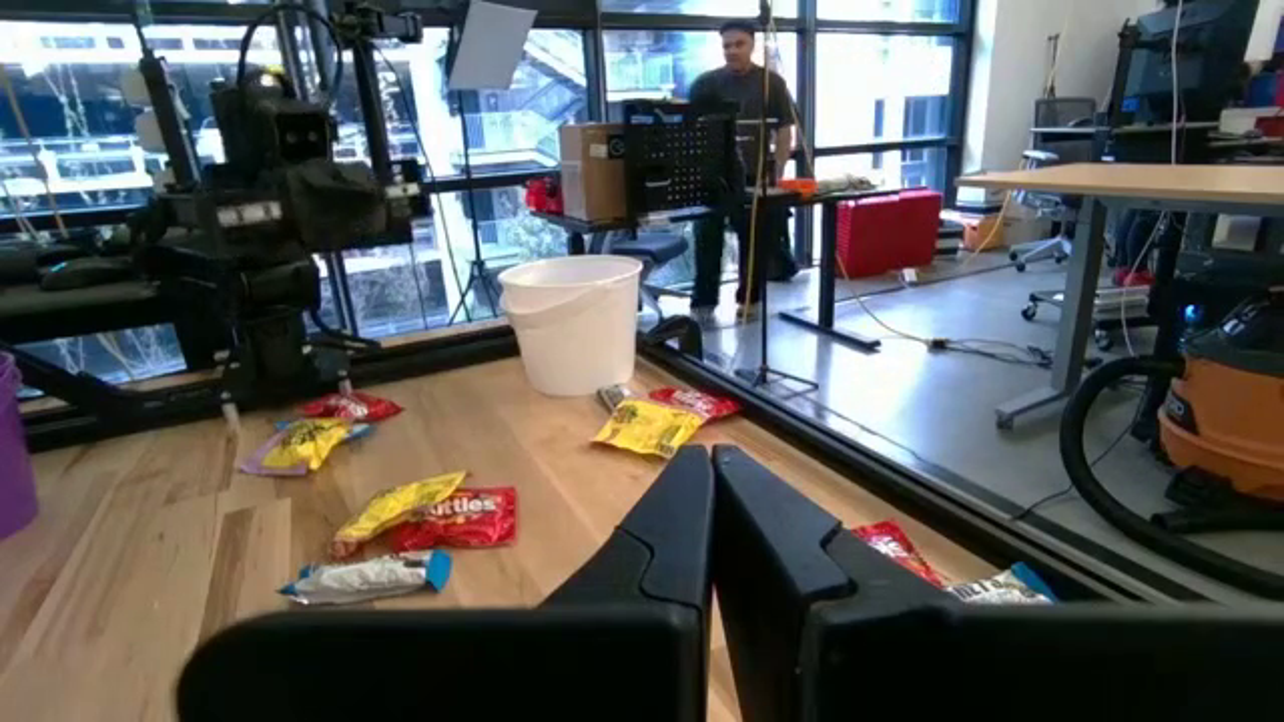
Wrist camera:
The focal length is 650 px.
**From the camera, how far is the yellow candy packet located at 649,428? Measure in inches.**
21.3 in from the camera.

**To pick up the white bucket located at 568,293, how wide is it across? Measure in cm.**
Best guess: 11.6 cm.

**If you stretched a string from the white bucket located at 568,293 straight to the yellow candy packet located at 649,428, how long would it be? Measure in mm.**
Straight line: 149 mm.

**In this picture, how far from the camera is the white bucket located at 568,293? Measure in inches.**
23.5 in or so.

